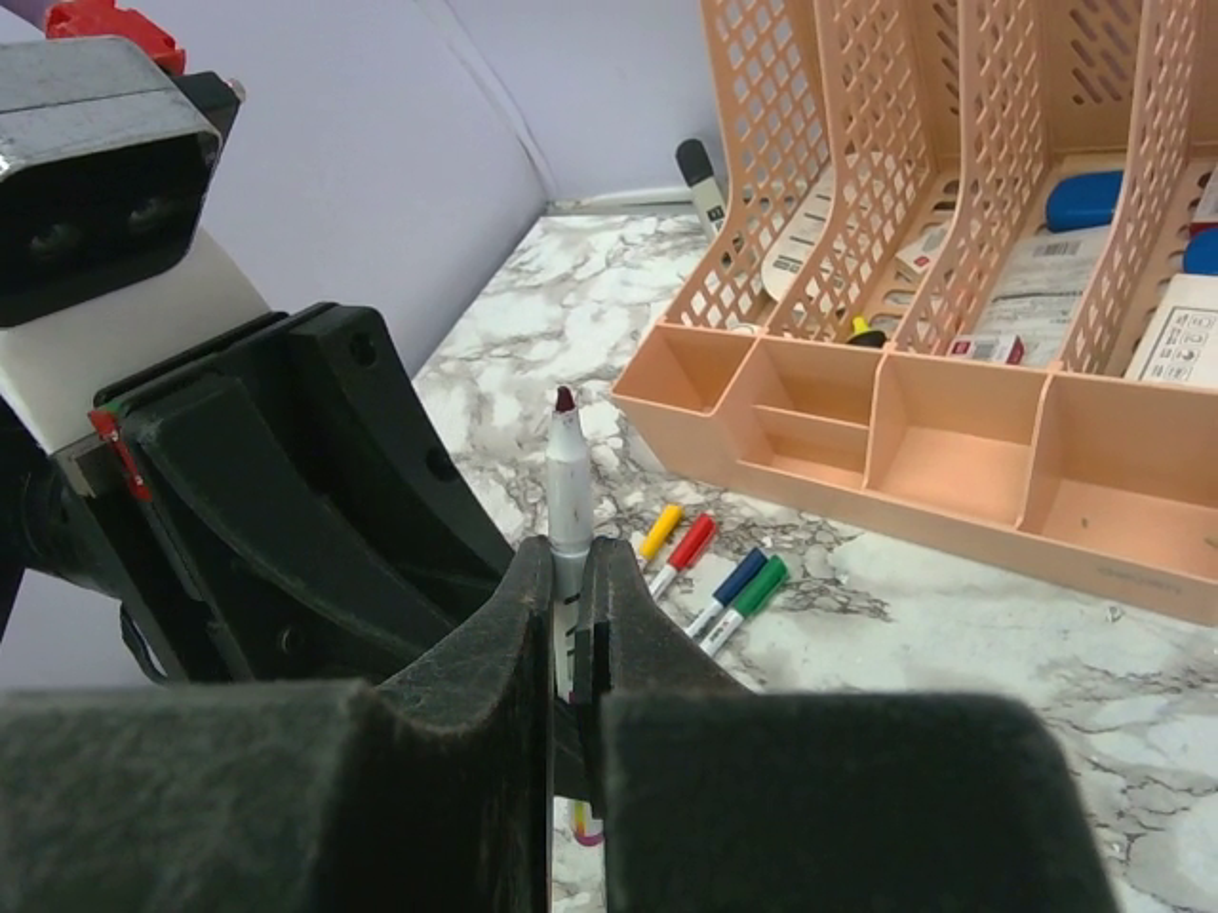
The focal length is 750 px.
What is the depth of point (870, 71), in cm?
47.8
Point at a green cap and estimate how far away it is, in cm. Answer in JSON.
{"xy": [771, 575], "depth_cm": 44.1}
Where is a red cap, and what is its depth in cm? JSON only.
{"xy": [687, 552], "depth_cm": 48.1}
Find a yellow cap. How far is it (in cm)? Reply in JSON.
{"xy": [670, 514], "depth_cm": 50.4}
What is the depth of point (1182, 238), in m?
0.450
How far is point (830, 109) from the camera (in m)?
0.454
